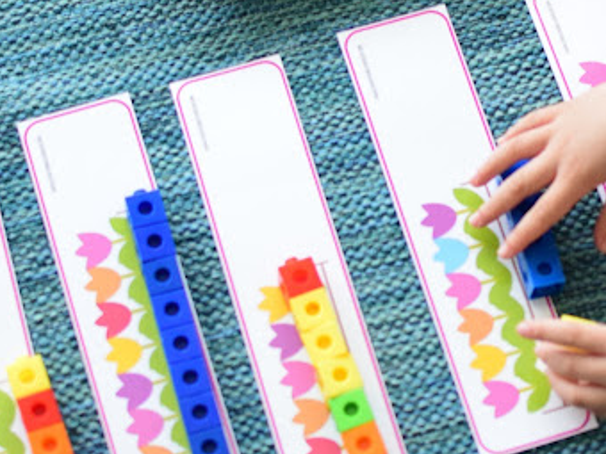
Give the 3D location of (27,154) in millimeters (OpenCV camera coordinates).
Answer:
(-221, -59, 1047)

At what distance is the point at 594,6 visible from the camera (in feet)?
3.45

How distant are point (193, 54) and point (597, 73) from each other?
0.34 meters

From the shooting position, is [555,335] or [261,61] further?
[261,61]

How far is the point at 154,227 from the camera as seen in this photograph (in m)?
0.99

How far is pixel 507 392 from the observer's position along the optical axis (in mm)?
958

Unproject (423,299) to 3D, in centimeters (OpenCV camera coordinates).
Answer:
(9, 6, 99)

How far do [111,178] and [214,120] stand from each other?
0.09 meters

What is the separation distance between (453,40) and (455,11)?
0.09 ft

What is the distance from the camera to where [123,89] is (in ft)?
3.47

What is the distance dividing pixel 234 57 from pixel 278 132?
8cm

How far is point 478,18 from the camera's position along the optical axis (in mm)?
1056

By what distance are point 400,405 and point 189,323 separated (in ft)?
0.56

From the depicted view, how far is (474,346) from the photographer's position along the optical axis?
3.18 feet

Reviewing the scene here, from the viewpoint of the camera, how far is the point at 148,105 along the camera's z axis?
1052 millimetres

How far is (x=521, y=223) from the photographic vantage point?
3.07ft

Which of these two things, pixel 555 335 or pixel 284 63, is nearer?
pixel 555 335

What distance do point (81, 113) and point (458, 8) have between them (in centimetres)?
33

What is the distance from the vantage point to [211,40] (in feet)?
3.50

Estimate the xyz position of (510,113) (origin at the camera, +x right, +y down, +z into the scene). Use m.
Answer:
(0.17, -0.09, 1.03)
